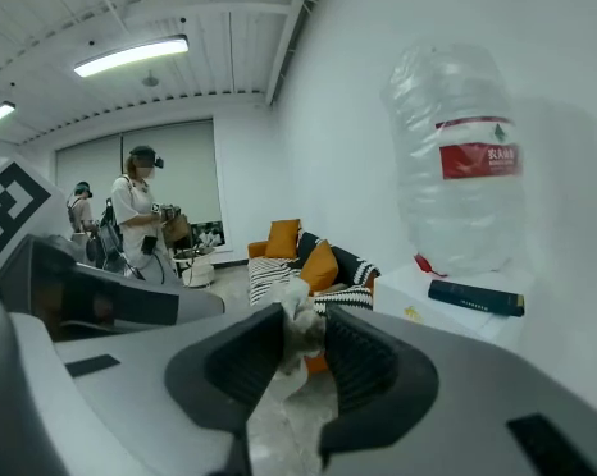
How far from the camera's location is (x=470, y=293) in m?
0.263

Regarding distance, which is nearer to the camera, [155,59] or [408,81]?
[408,81]

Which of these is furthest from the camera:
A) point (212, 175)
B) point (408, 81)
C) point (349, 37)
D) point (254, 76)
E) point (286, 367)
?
point (212, 175)

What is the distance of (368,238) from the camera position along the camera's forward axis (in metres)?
1.030

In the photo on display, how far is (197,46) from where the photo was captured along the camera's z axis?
140.4 cm

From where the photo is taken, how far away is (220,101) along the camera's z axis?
2.594 meters

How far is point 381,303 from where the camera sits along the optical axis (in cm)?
44.5

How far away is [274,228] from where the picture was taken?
2.377m

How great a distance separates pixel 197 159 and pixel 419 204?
3365 millimetres

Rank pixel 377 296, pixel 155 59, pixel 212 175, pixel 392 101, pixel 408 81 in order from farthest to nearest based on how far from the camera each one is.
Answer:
pixel 212 175, pixel 155 59, pixel 377 296, pixel 392 101, pixel 408 81

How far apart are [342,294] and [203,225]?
2827 mm

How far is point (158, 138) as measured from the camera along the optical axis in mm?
2637

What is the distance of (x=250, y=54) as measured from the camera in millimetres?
1702

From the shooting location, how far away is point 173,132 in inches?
105.21

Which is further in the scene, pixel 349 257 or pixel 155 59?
pixel 155 59

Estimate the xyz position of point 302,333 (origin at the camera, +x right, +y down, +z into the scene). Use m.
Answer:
(0.002, 0.055, 0.108)

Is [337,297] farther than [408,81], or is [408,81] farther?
[337,297]

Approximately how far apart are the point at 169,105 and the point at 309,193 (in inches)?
112.33

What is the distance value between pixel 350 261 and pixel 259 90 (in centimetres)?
308.7

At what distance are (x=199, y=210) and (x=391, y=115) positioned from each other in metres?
3.229

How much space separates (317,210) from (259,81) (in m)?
2.310

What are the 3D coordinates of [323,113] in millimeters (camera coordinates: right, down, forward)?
(180, -923, 1249)

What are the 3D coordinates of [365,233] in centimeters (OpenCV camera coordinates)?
(37.3, -2.0, 104.3)
